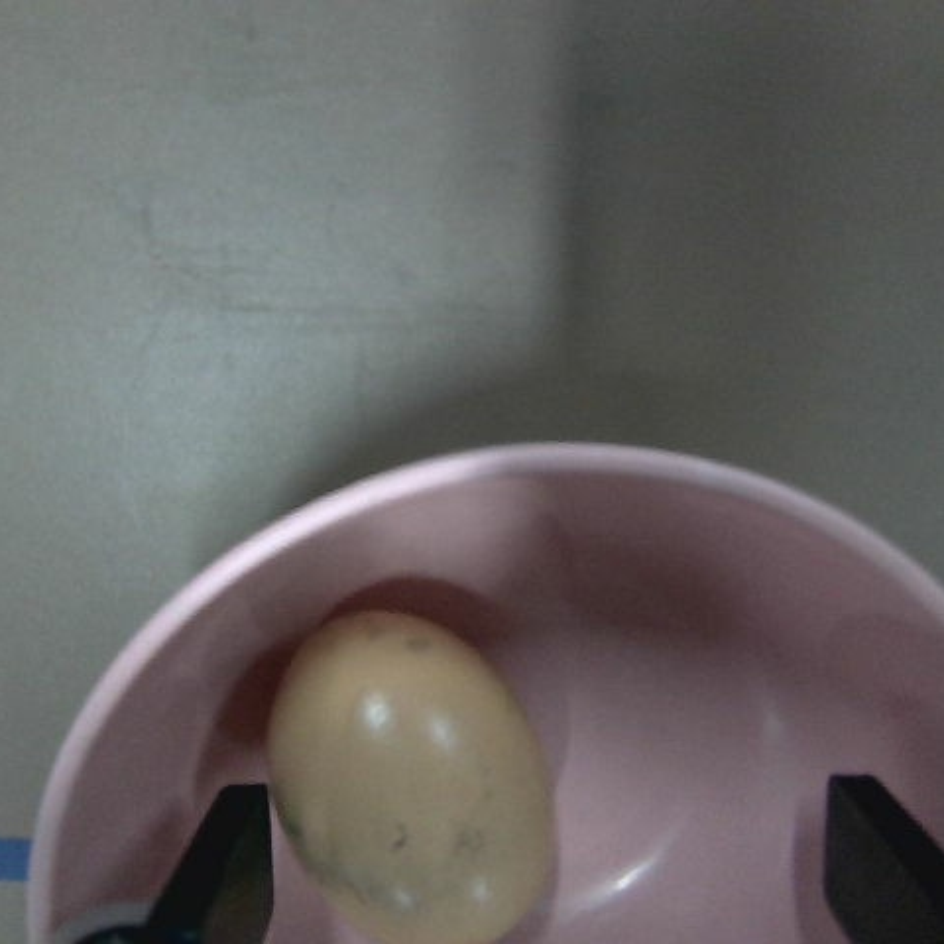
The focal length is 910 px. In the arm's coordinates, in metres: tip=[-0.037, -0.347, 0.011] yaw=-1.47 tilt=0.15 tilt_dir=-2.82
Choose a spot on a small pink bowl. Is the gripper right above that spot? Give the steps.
Small pink bowl: pixel (720, 649)
Where the gripper would land: (539, 801)
Gap right in the picture ≈ 0.032 m
Gap up in the picture ≈ 0.027 m
Picture right, in the arm's axes = (cos(yaw), sin(yaw)) = (cos(-1.47), sin(-1.47)) = (0.101, -0.995)
Picture up, in the arm's axes = (-sin(yaw), cos(yaw)) = (0.995, 0.101)
Move = gap right × picture right + gap up × picture up = 0.032 × (0.101, -0.995) + 0.027 × (0.995, 0.101) = (0.030, -0.029) m
Goal = tip + move = (-0.037, -0.347) + (0.030, -0.029) = (-0.007, -0.376) m
Length of the move = √(0.030² + (-0.029)²) = 0.042 m
Lined up (within 0.02 m)? 0.042 ≥ 0.02, so no
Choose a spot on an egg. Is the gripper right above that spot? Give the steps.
Egg: pixel (404, 797)
Where the gripper would land: (539, 801)
Gap right in the picture ≈ -0.022 m
Gap up in the picture ≈ 0.016 m
Picture right, in the arm's axes = (cos(yaw), sin(yaw)) = (cos(-1.47), sin(-1.47)) = (0.101, -0.995)
Picture up, in the arm's axes = (-sin(yaw), cos(yaw)) = (0.995, 0.101)
Move = gap right × picture right + gap up × picture up = -0.022 × (0.101, -0.995) + 0.016 × (0.995, 0.101) = (0.014, 0.024) m
Goal = tip + move = (-0.037, -0.347) + (0.014, 0.024) = (-0.023, -0.323) m
Length of the move = √(0.014² + 0.024²) = 0.028 m
Lined up (within 0.02 m)? 0.028 ≥ 0.02, so no
